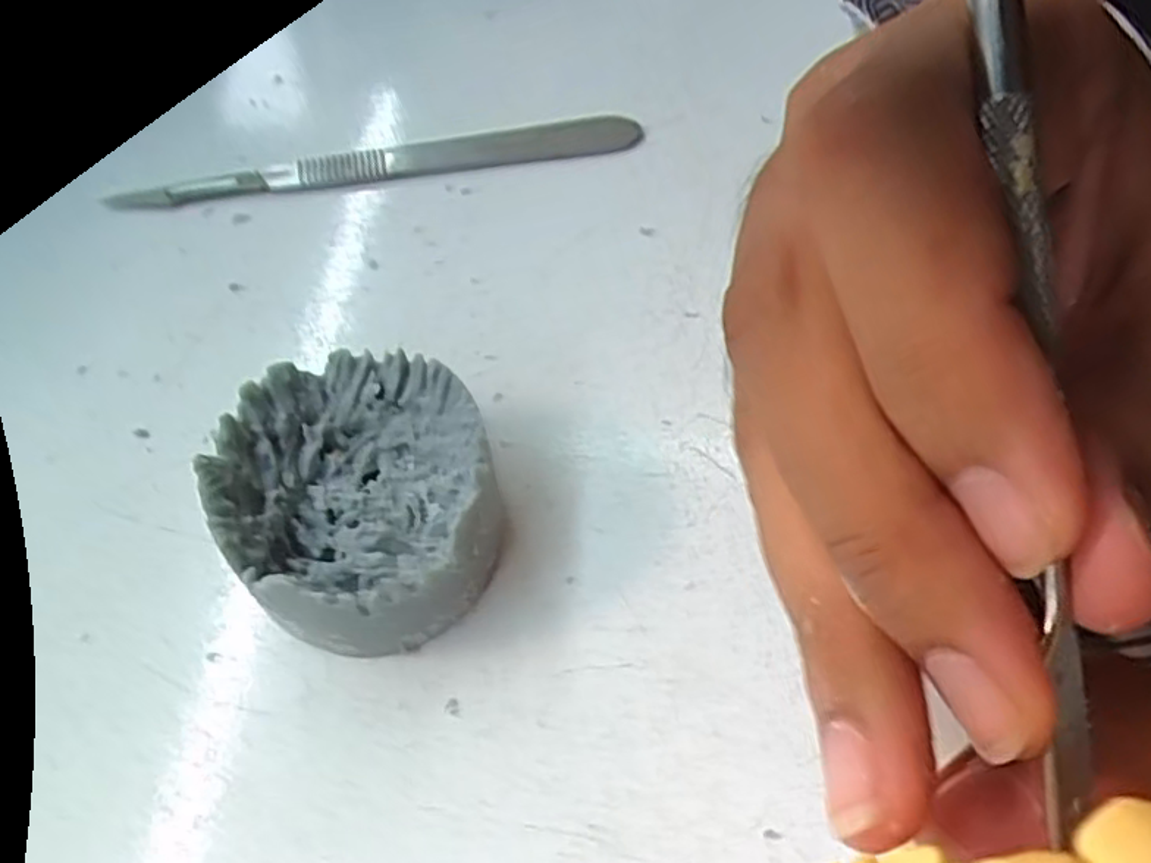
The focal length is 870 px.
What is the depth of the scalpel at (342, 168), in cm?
22.9
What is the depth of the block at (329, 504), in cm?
16.2
